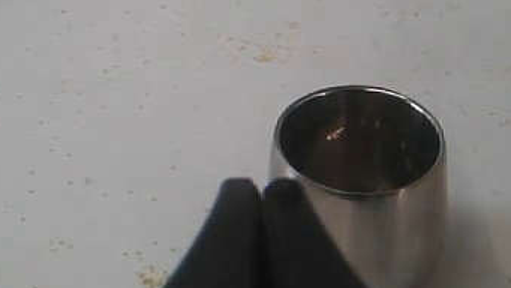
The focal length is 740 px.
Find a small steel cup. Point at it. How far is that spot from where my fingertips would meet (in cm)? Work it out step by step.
Where the fingertips would meet: at (261, 233), depth ≈ 12.0 cm
Small steel cup: at (364, 150), depth ≈ 32.9 cm
Forward = object depth - fingertip depth = 32.9 - 12.0 = 20.9 cm
Right of the fingertips ≈ 4.9 cm
Down from the fingertips ≈ 1.9 cm
Distance = √(forward² + right² + down²) = √(20.9² + 4.9² + 1.9²) = 21.6 cm
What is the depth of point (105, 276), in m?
0.327
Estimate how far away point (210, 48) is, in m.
0.482
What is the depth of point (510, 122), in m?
0.407
